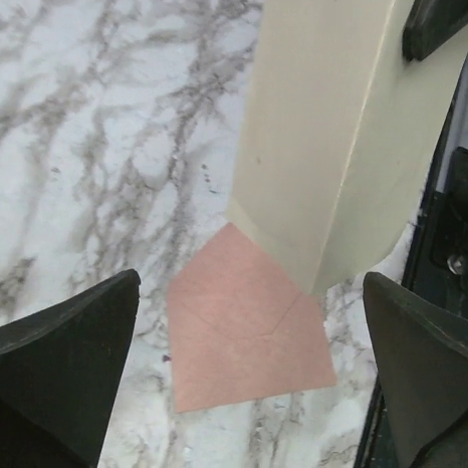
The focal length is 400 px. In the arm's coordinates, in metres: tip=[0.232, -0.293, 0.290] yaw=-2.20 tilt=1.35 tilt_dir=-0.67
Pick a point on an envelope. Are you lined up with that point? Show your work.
Envelope: pixel (248, 339)
Going straight down, the gripper lands at: (214, 374)
Offset right in the picture ≈ 0.034 m
Offset up in the picture ≈ 0.036 m
Picture right, in the arm's axes = (cos(yaw), sin(yaw)) = (cos(-2.20), sin(-2.20)) = (-0.589, -0.808)
Picture up, in the arm's axes = (-sin(yaw), cos(yaw)) = (0.808, -0.589)
Move = offset right × picture right + offset up × picture up = 0.034 × (-0.589, -0.808) + 0.036 × (0.808, -0.589) = (0.009, -0.049) m
Goal = tip + move = (0.232, -0.293) + (0.009, -0.049) = (0.241, -0.342) m
Distance to move = √(0.009² + (-0.049)²) = 0.050 m
Lined up (within 0.02 m)? 0.050 ≥ 0.02, so no
